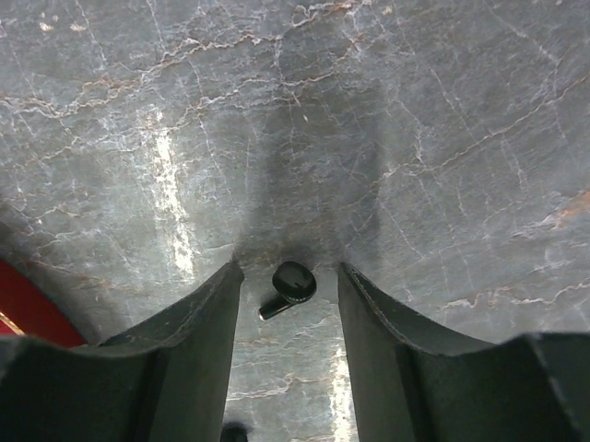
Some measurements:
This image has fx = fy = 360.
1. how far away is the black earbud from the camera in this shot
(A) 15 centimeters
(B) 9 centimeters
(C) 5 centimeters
(A)
